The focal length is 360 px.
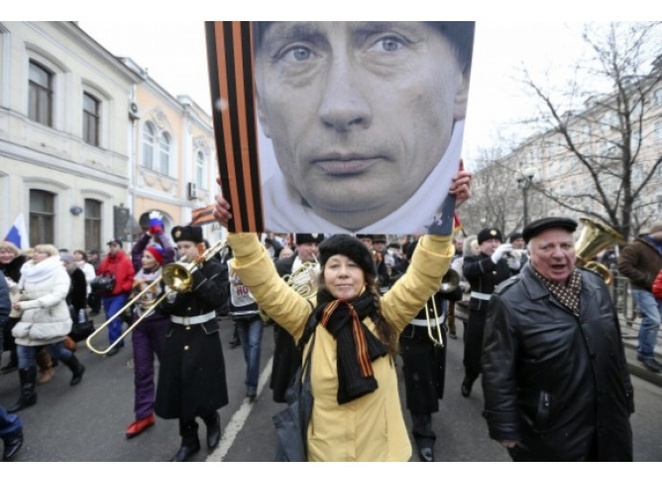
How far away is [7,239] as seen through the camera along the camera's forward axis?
663 cm

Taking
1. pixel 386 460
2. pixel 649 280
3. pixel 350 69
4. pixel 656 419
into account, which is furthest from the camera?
pixel 649 280

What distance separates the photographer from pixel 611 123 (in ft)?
31.2

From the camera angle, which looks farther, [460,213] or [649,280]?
[460,213]

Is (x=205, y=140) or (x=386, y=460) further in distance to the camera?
(x=205, y=140)

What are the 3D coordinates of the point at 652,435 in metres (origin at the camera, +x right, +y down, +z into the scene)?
(3.16, 1.91, 3.54)

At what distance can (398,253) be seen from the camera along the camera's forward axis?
10.4 m

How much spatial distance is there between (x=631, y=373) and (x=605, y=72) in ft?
22.9

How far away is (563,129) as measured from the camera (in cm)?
959

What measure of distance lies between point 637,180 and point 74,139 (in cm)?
1834

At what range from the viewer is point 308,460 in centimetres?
192

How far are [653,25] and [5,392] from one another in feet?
38.5

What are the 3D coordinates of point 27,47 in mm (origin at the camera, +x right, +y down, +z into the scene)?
(-9961, -6373, 11852)

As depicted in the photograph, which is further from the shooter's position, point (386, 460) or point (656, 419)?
point (656, 419)

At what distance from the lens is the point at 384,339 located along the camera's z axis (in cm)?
206

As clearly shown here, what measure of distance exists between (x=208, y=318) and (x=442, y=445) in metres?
2.53

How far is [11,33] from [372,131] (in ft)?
49.1

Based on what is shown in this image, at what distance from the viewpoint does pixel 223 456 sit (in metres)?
3.25

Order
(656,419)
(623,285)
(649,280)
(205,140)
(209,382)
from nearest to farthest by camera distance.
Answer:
(209,382) < (656,419) < (649,280) < (623,285) < (205,140)

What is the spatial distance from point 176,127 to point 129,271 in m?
17.1

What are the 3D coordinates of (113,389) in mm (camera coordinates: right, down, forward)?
(-2914, 1987, 4844)

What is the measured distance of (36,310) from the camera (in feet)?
14.9

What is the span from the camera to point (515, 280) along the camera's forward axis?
2230 millimetres
